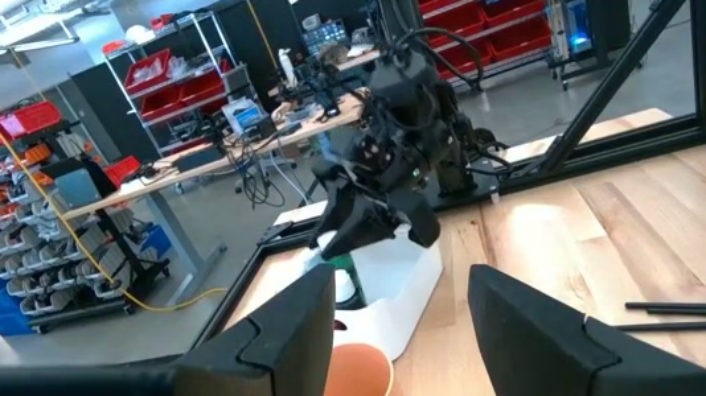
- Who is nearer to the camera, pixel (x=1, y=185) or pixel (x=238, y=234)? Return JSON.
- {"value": "pixel (x=1, y=185)"}
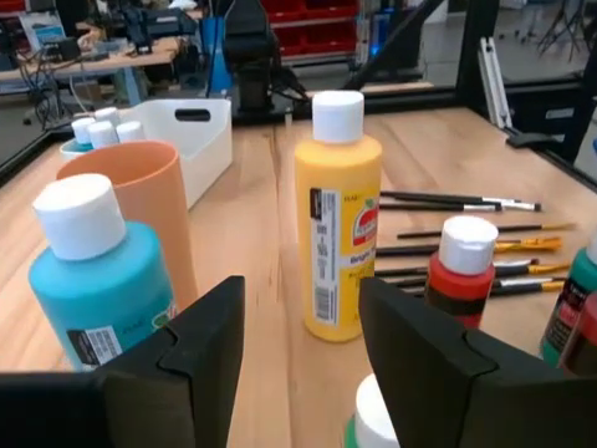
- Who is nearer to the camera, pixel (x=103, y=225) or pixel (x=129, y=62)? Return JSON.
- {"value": "pixel (x=103, y=225)"}
